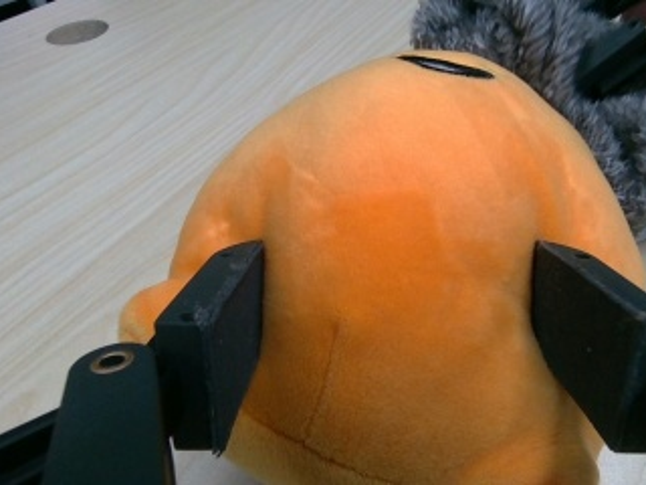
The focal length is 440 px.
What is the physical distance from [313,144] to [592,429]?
0.270 ft

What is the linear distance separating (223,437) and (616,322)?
0.217 ft

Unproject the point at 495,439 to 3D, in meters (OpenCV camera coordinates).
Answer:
(0.033, 0.038, 0.082)

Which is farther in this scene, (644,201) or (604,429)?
(644,201)

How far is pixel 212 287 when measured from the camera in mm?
76

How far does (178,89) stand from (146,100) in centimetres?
2.2

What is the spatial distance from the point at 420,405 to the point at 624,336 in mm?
38

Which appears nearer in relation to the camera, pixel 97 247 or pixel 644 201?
pixel 644 201

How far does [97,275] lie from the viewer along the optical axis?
204mm

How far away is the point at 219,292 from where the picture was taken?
7.4 cm

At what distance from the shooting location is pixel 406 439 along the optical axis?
0.084 meters

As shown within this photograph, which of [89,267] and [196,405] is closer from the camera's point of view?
[196,405]

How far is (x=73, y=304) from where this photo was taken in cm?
19.5

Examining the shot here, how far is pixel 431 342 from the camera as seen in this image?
8.3 cm

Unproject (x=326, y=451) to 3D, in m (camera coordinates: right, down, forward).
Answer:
(0.001, 0.043, 0.090)

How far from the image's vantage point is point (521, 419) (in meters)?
0.082

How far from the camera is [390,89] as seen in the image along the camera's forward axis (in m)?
0.094

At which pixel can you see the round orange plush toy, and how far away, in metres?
[406,263], 0.085 metres
